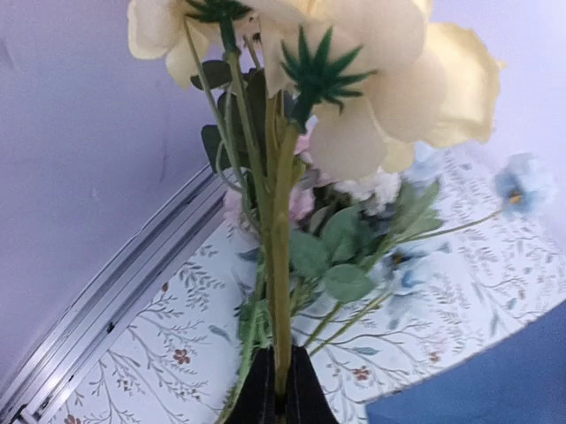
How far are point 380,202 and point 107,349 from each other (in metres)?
0.274

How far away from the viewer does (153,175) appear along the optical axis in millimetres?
262

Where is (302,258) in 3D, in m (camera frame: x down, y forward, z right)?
(0.040, 0.239, 0.018)

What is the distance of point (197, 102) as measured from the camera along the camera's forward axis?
0.823ft

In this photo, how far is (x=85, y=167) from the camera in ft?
0.573

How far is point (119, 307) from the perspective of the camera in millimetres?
232

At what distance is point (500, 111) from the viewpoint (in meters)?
0.364

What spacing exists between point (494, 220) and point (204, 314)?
16.45 inches

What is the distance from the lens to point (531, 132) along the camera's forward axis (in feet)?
1.147

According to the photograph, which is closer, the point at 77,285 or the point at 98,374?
the point at 98,374

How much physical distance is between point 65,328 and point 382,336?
0.299m

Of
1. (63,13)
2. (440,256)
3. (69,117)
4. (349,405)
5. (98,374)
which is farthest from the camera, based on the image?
(440,256)

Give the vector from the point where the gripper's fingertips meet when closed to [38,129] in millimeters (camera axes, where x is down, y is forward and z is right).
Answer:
(-94, 28, -130)

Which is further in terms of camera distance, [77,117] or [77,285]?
[77,285]

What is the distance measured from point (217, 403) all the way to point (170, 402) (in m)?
0.039

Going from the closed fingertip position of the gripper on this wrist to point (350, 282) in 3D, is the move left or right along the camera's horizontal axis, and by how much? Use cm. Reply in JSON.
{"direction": "right", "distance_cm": 5.7}

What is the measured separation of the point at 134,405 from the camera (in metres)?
0.191

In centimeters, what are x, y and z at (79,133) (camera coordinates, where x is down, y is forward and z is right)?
(-4.5, 15.2, -12.3)

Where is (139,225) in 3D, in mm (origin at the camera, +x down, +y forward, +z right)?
(18, 281, -142)

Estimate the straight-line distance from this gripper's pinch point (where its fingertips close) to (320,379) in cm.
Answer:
17.7

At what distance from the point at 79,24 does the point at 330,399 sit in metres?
0.321

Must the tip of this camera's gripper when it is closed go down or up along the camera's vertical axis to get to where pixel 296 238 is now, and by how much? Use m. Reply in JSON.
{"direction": "up", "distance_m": 0.028}

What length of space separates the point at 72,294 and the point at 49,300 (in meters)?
0.027

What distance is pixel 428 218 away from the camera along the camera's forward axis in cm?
24.7

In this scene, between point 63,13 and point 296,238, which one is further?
point 296,238

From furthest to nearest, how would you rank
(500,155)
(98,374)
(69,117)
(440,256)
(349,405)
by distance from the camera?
(500,155) > (440,256) > (349,405) > (98,374) > (69,117)

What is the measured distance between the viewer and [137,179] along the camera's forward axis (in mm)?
244
